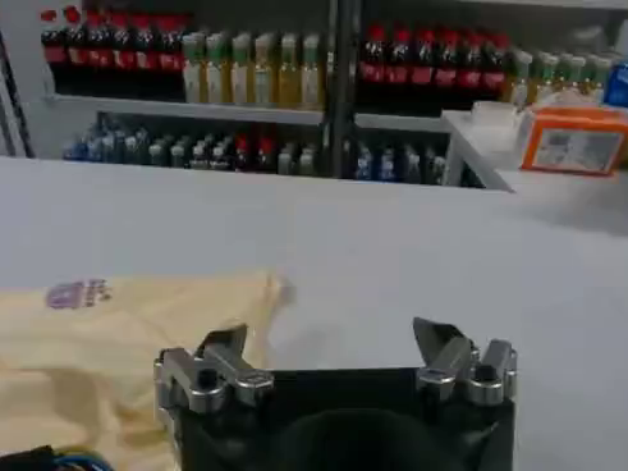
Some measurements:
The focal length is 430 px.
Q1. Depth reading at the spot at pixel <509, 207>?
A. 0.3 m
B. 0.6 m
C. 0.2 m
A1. B

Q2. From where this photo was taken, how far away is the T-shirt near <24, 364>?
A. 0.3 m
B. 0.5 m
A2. A

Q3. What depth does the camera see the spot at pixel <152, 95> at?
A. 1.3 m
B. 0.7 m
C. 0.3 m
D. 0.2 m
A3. A

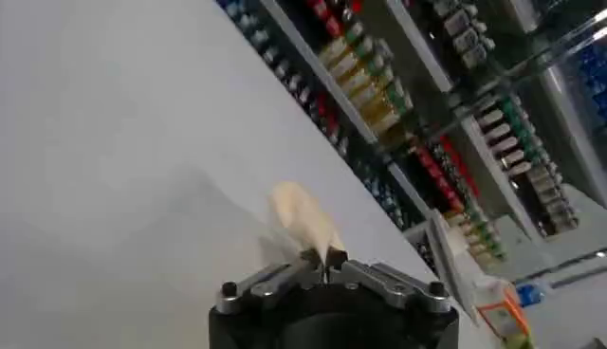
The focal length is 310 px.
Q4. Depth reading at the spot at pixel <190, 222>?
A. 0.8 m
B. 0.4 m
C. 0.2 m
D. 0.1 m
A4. C

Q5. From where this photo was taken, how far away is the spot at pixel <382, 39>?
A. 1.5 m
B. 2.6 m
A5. A

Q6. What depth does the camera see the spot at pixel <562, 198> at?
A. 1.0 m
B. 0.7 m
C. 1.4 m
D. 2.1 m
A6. C

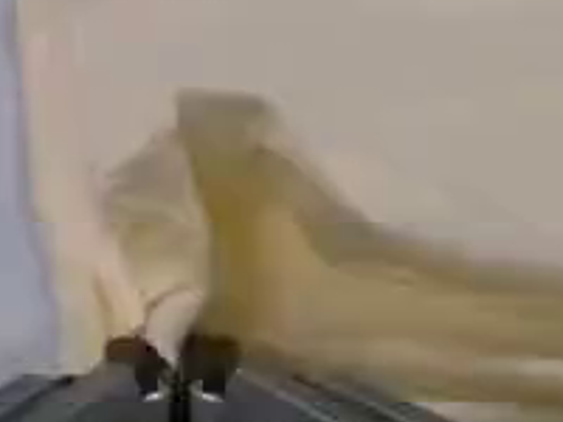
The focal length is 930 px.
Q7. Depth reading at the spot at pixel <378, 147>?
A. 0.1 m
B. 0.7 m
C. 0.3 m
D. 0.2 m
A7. C

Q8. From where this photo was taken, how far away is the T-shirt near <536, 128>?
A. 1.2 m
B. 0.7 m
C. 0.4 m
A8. C

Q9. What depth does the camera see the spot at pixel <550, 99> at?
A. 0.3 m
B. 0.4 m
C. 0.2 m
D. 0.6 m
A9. B

